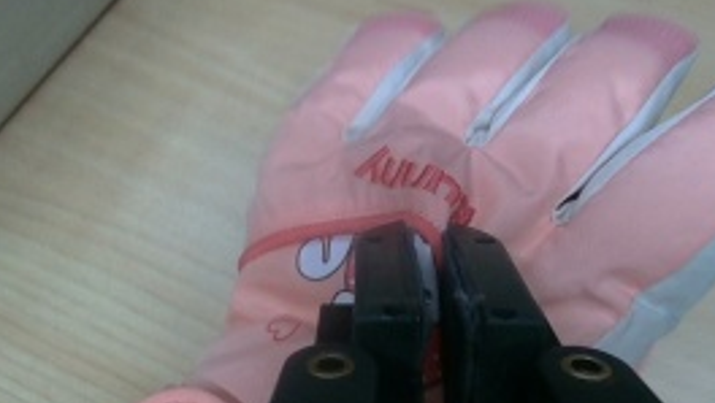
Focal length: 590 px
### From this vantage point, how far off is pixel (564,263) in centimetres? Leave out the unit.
11.5

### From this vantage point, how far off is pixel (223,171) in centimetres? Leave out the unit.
24.1

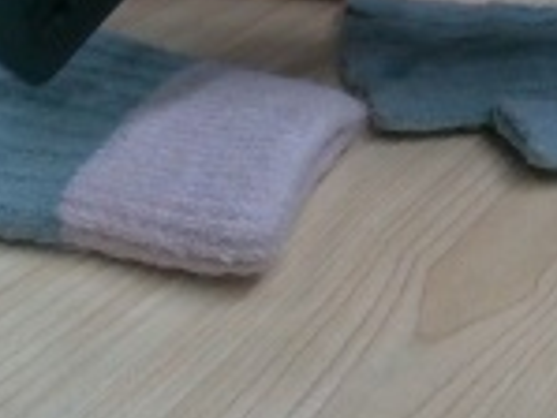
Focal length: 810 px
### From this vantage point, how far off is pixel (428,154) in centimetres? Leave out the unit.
23.5

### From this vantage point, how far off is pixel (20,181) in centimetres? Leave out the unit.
19.8

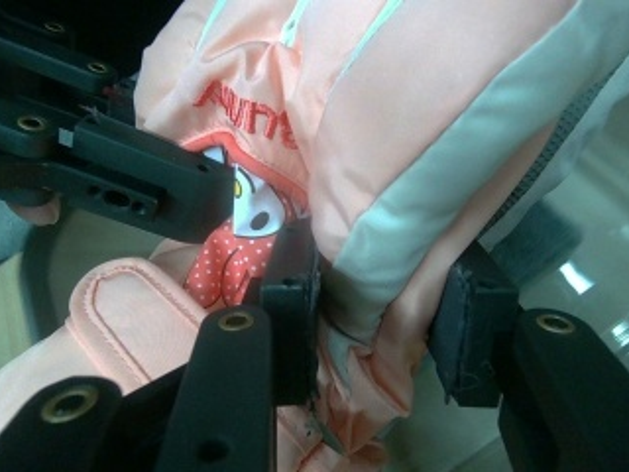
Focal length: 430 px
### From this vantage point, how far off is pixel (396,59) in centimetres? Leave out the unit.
6.6

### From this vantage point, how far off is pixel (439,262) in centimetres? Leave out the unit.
8.1

